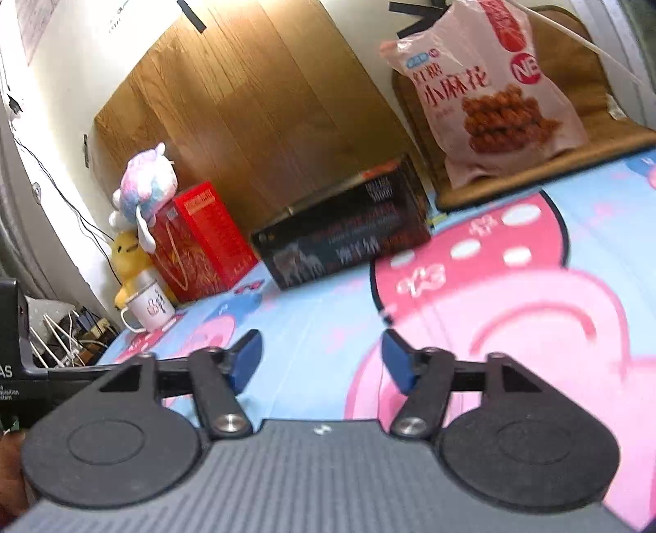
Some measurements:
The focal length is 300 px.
the point at (309,113) depth - 45 centimetres
real distance the point at (481,263) to the point at (99,334) - 97 centimetres
Distance (the point at (438,224), the point at (484,180)) - 10 centimetres
the point at (397,447) vs the point at (536,70) farther - the point at (536,70)
